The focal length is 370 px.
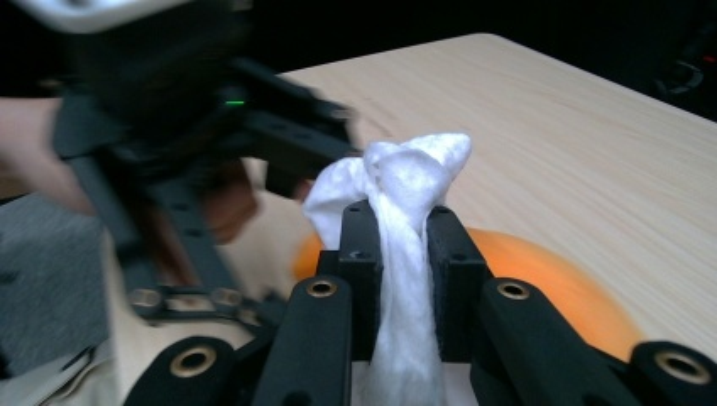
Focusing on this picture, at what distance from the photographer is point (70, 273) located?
1.040 meters

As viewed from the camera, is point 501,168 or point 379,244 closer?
point 379,244

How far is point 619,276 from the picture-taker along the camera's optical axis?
0.816 feet

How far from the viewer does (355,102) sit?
431mm

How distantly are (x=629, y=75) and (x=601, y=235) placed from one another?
4.864 ft

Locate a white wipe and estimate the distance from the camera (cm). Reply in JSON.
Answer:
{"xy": [398, 254], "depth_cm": 8.5}

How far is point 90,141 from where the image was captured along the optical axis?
12.3 centimetres

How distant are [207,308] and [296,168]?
65 millimetres

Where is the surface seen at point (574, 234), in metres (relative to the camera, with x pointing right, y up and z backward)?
(0.164, -0.024, -0.278)

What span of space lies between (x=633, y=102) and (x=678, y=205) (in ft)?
0.648

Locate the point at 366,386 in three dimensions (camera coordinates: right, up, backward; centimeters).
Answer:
(0.2, -3.6, -7.2)

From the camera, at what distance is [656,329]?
220 mm

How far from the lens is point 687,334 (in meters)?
0.218

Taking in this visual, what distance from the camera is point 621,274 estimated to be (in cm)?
25.0

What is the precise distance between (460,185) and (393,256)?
0.249 metres

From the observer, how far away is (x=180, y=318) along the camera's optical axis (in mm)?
112

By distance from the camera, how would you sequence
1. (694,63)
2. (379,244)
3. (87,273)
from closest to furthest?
(379,244) < (87,273) < (694,63)

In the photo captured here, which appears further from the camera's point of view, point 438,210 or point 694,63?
point 694,63
